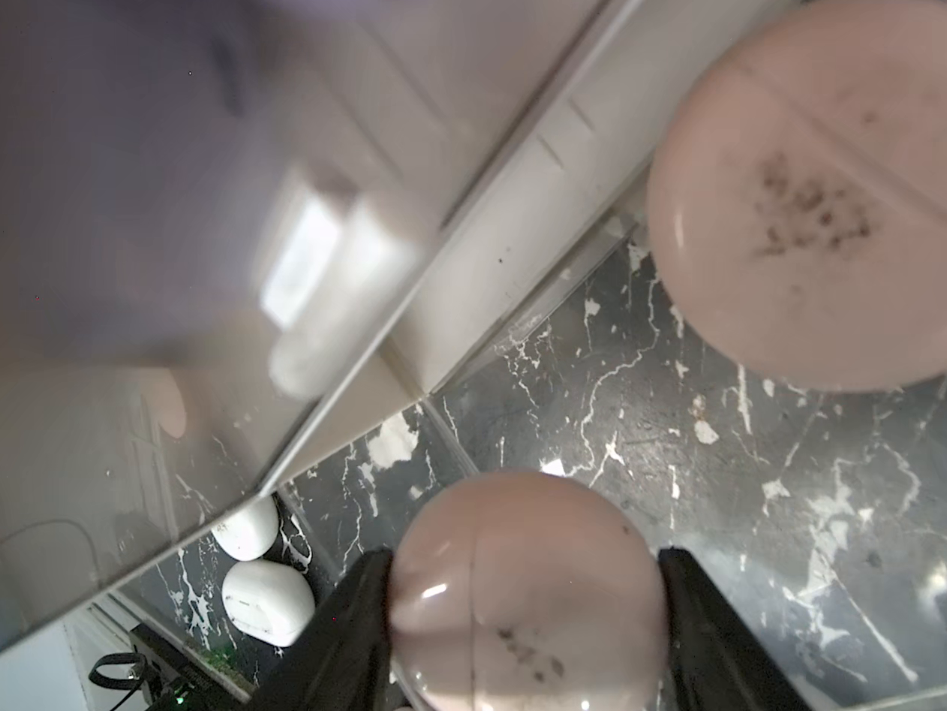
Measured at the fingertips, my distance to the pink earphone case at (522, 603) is 0.8 inches.
